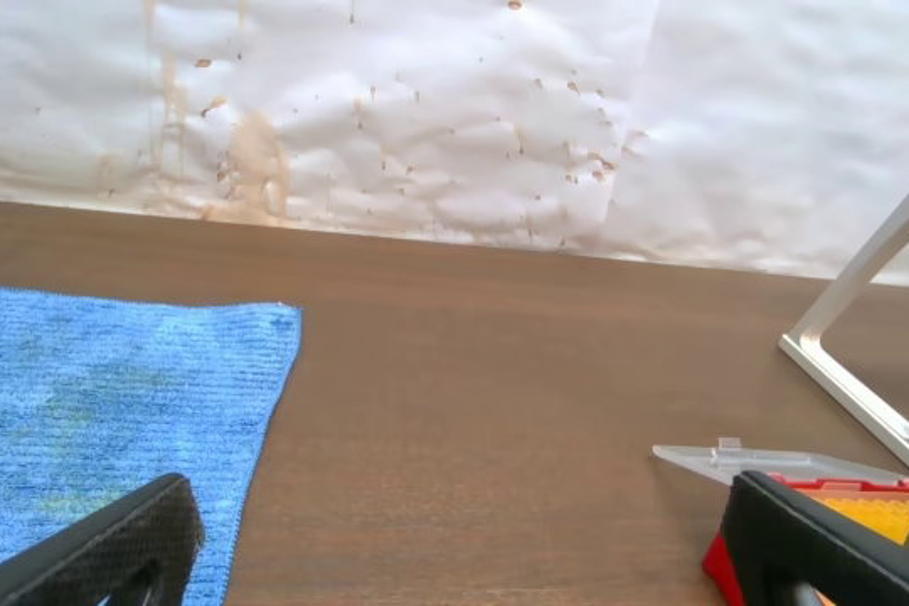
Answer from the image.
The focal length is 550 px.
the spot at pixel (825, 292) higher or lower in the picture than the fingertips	higher
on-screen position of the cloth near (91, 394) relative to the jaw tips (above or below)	above
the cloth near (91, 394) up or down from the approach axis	down
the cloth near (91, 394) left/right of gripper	left
